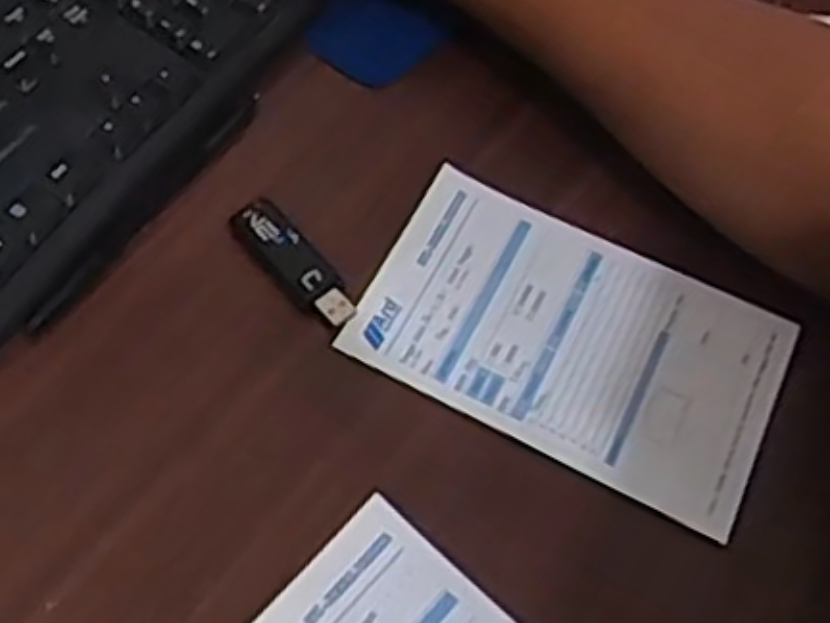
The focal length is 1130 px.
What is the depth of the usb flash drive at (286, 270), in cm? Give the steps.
Edges: (242, 208), (347, 322)
Actual size ≈ 6.6 cm
Apparent size = √((347 - 242)² + (322 - 208)²) = 155 px
Depth = focal length × actual size / apparent size = 1130 × 6.6 / 155 = 48.1 cm
